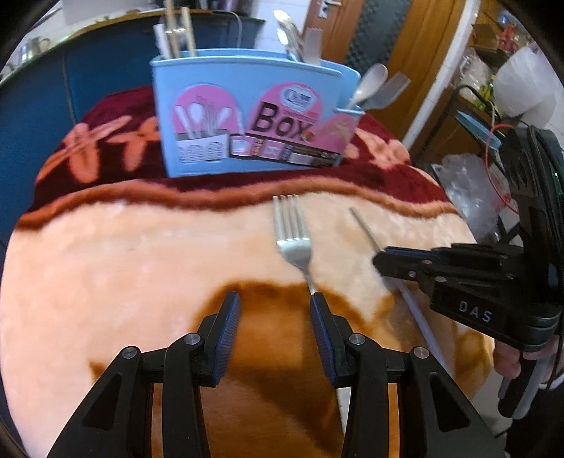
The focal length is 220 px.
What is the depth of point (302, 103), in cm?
14.8
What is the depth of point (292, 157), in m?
0.195
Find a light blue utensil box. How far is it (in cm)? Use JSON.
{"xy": [247, 116], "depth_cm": 14.6}
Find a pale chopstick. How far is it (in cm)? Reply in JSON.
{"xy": [363, 226], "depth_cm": 18.0}
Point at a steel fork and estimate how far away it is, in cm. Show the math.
Pixel: (293, 243)
Edges: (276, 246), (311, 241)
Apparent size = sqrt((311 - 276)^2 + (246 - 241)^2) = 35 px
True size: about 2.6 cm
Depth = focal length * true size / apparent size = 220 * 2.6 / 35 = 16.3 cm
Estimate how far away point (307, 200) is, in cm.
18.3
